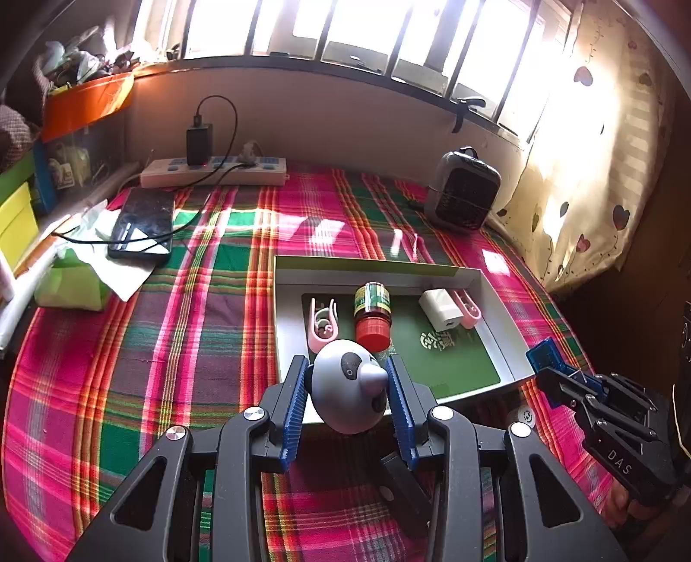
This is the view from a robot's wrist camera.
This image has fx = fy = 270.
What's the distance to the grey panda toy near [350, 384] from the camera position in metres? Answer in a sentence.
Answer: Seen from the camera, the grey panda toy near [350, 384] lies at a depth of 0.104 m.
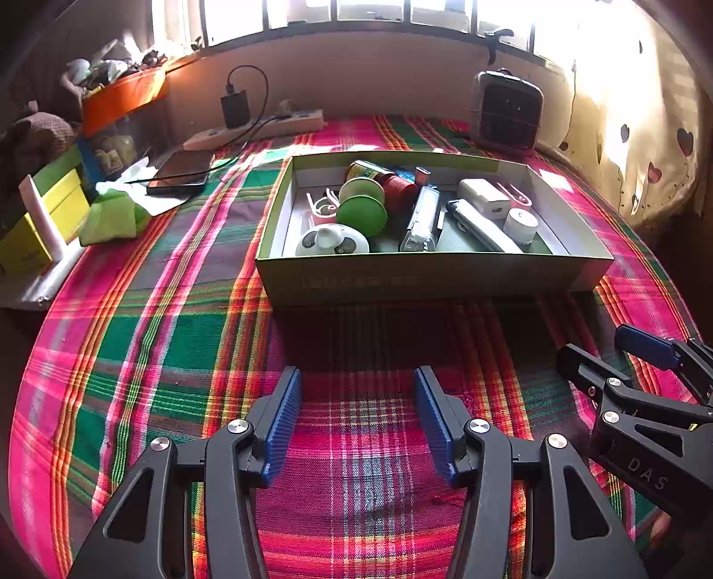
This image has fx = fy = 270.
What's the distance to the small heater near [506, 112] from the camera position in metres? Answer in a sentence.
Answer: Seen from the camera, the small heater near [506, 112] lies at a depth of 0.287 m.
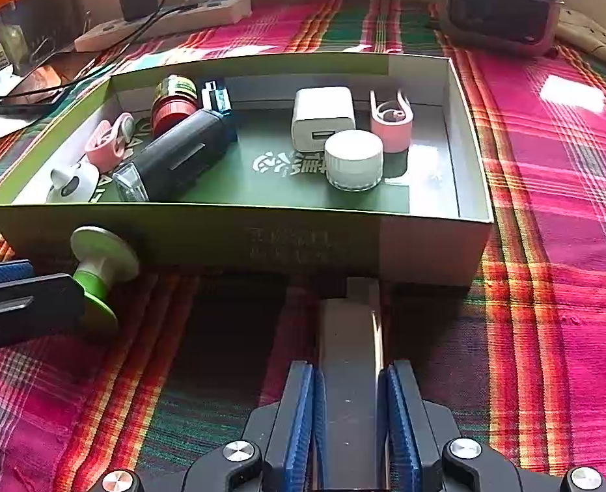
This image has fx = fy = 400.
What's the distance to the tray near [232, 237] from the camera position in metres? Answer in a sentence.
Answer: Seen from the camera, the tray near [232, 237] lies at a depth of 0.145 m.
